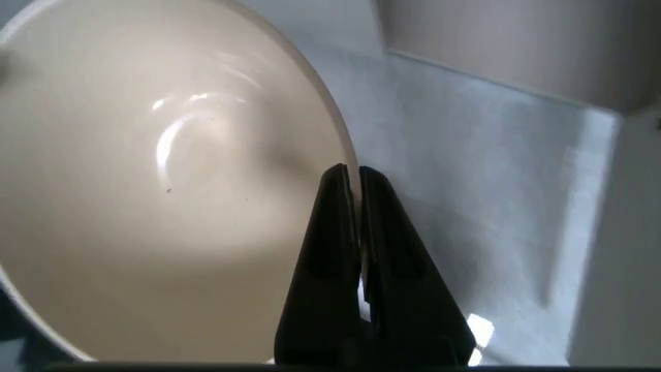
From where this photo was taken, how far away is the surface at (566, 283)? It's about 24.3 inches away.
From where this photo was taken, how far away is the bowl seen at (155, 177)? It's about 6.8 inches away.
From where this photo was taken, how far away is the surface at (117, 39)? It's about 5.4 inches away.
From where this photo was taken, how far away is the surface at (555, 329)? It's about 24.5 inches away.
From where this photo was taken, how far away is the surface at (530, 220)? It's about 24.7 inches away.
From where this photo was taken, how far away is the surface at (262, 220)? It's about 6.6 inches away.
